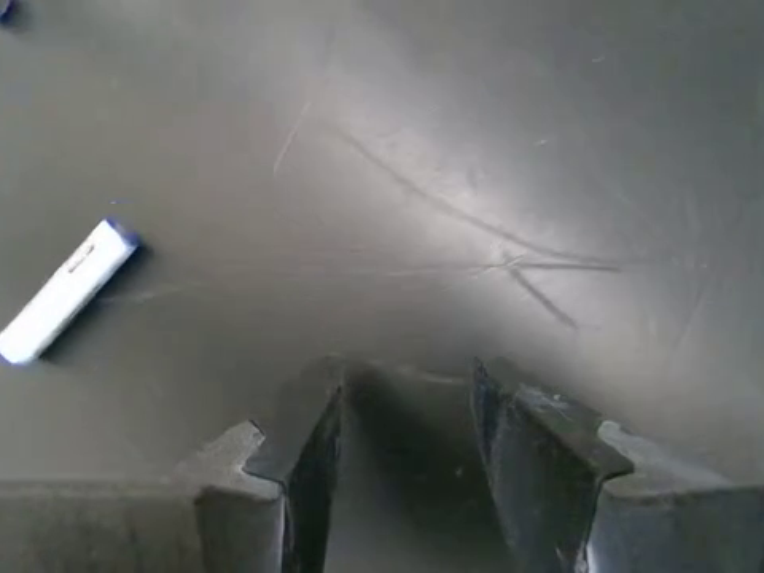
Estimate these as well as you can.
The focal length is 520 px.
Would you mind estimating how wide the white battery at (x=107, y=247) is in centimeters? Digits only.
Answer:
1.0
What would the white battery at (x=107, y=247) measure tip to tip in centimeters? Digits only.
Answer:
4.4
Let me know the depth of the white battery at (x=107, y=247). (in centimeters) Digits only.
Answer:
12.7
